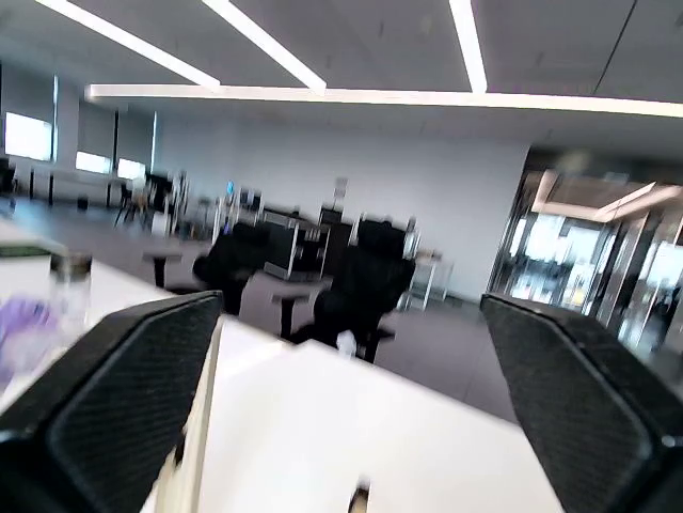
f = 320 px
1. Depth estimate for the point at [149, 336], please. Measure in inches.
2.5
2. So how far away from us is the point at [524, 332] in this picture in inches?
3.0
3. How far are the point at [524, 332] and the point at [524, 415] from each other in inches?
0.8
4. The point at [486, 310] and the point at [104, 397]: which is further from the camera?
point at [486, 310]
